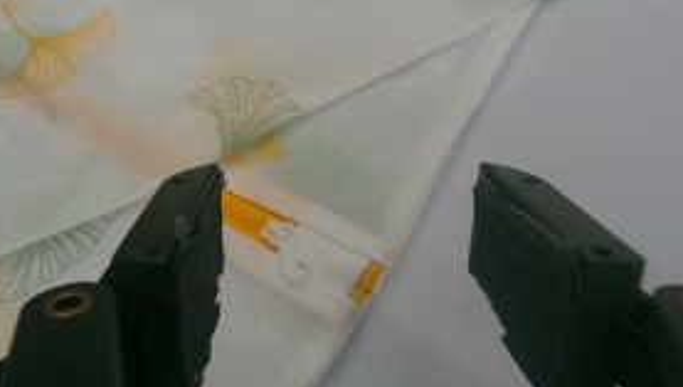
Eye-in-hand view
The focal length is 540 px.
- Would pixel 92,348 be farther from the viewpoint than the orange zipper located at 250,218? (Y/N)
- N
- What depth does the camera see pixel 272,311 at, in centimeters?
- Somewhere near 15 cm.
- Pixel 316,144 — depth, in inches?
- Approximately 7 in.
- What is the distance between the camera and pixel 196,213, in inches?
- Close to 3 in.
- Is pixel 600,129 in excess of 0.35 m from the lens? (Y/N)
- N
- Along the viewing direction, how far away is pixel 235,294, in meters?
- Around 0.15 m.
